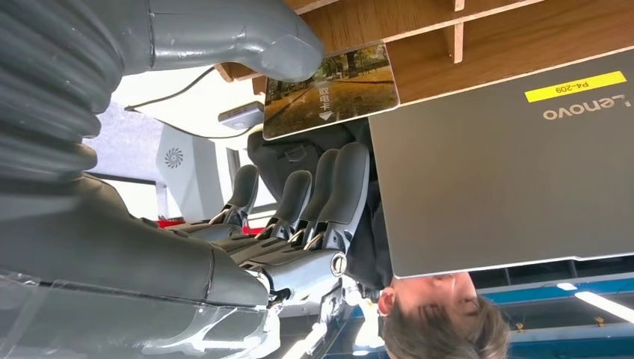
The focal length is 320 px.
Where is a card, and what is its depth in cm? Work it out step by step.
Position in the image: (348, 93)
Edge pixels: (264, 107), (392, 75)
Size in pixels = √((392 − 264)² + (107 − 75)²) = 132 px
Physical size ≈ 5.5 cm
Depth = focal length × physical size / size in pixels = 320 × 5.5 / 132 = 13.3 cm
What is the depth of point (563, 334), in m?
3.174
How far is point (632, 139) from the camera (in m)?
0.256
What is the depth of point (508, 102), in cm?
29.9
